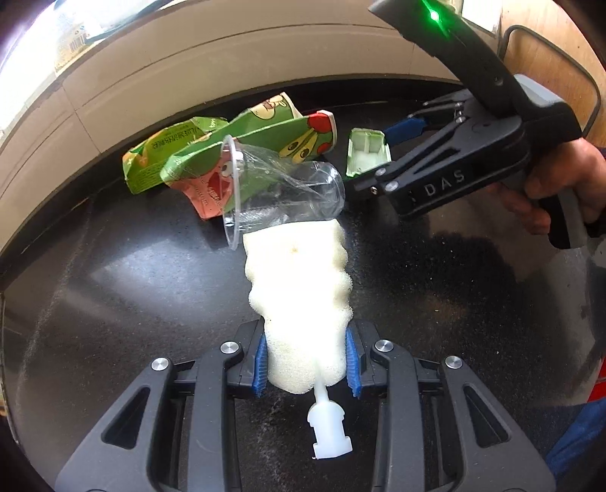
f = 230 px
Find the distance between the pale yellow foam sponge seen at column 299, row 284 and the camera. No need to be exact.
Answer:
99 mm
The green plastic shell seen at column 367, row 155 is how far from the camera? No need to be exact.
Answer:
183 mm
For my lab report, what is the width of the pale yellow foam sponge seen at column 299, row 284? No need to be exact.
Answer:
39 mm
